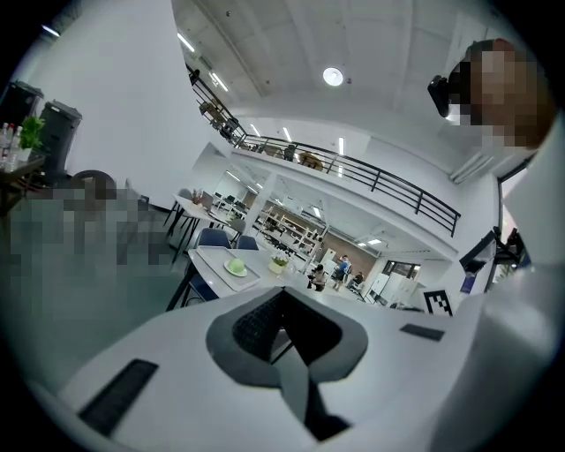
From this vantage point, how far off is the point at (185, 246)?
a) 0.51 metres
b) 1.98 metres
c) 1.01 metres
d) 3.91 metres
Answer: b)
What's the distance to the point at (244, 240) from the camera position?
a) 1.41 metres
b) 0.69 metres
c) 0.48 metres
d) 0.99 metres
Answer: a)
Give me the depth of the vegetable @ (234, 264).
a) 0.75 metres
b) 1.50 metres
Answer: a)
Determine whether the point at (202, 196) is positioned at a distance of less than 2.5 metres from the camera.
a) No
b) Yes
Answer: b)
Compute the norm of the vector from the point at (244, 240) to the vegetable @ (234, 264).
a) 1.36 metres
b) 0.34 metres
c) 0.17 metres
d) 0.68 metres
Answer: d)
depth from camera for the point at (305, 268)
a) 12.82 metres
b) 8.02 metres
c) 3.14 metres
d) 5.02 metres
Answer: c)
